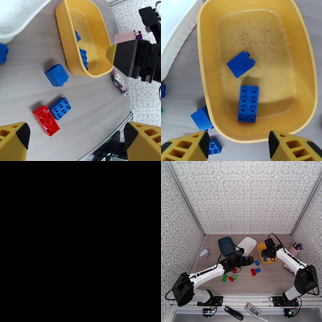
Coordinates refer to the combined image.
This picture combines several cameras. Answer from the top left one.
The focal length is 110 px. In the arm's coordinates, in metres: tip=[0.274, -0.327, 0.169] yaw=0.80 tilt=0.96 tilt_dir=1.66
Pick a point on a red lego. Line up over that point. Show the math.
Red lego: at (46, 120)
Where the gripper would land: (21, 111)
Offset right in the picture ~ 0.049 m
Offset up in the picture ~ -0.017 m
Picture right, in the arm's axes = (cos(yaw), sin(yaw)) = (cos(0.80), sin(0.80)) = (0.697, 0.717)
Picture up, in the arm's axes = (-sin(yaw), cos(yaw)) = (-0.717, 0.697)
Move = offset right * picture right + offset up * picture up = 0.049 * (0.697, 0.717) + (-0.017) * (-0.717, 0.697) = (0.046, 0.023) m
New position = tip + move = (0.274, -0.327) + (0.046, 0.023) = (0.320, -0.304) m
Length of the move = sqrt(0.046**2 + 0.023**2) = 0.051 m
Already lined up (within 0.02 m)? 0.051 >= 0.02, so no
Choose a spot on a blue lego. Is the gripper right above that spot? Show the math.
Blue lego: at (61, 108)
Where the gripper would land: (21, 111)
Offset right in the picture ~ 0.084 m
Offset up in the picture ~ 0.010 m
Picture right, in the arm's axes = (cos(yaw), sin(yaw)) = (cos(0.80), sin(0.80)) = (0.697, 0.717)
Picture up, in the arm's axes = (-sin(yaw), cos(yaw)) = (-0.717, 0.697)
Move = offset right * picture right + offset up * picture up = 0.084 * (0.697, 0.717) + 0.010 * (-0.717, 0.697) = (0.051, 0.067) m
New position = tip + move = (0.274, -0.327) + (0.051, 0.067) = (0.325, -0.260) m
Length of the move = sqrt(0.051**2 + 0.067**2) = 0.084 m
Lined up (within 0.02 m)? 0.084 >= 0.02, so no
